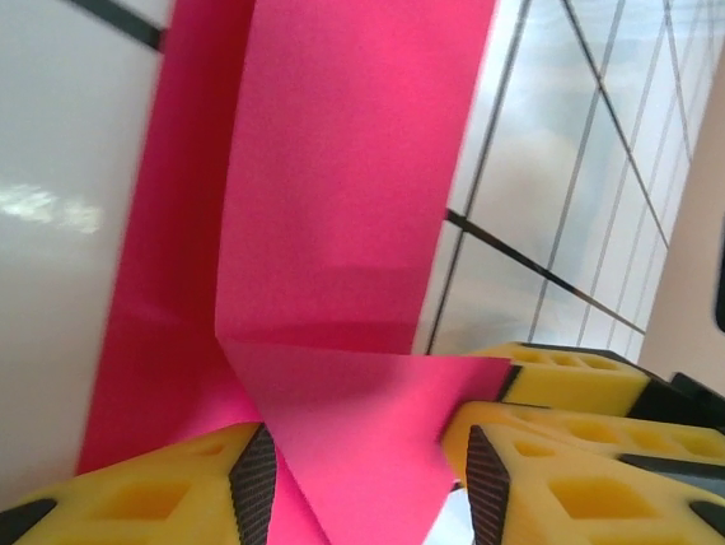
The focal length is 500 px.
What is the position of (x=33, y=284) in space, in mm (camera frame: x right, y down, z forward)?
(-47, 2, 71)

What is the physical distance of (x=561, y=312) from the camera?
282mm

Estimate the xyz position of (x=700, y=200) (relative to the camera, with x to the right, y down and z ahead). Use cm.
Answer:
(40.9, -8.7, 60.1)

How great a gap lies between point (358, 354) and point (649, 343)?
623mm

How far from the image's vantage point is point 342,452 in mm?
109

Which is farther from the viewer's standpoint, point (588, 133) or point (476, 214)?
point (588, 133)

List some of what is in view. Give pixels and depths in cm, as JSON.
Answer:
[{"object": "folded magenta paper", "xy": [355, 184], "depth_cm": 12.0}]

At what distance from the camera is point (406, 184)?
0.448ft

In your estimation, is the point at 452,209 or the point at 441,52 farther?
the point at 452,209

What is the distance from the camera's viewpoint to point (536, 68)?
187 millimetres

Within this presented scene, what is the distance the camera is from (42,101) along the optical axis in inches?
2.64

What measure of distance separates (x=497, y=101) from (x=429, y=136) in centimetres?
4.4

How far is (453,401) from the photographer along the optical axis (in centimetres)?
12.6

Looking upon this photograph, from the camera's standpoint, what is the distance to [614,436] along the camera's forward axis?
110mm

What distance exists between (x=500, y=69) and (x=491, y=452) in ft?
0.430

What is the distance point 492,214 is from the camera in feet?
0.605

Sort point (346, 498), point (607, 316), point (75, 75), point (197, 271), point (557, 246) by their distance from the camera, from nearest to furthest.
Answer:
point (75, 75), point (197, 271), point (346, 498), point (557, 246), point (607, 316)
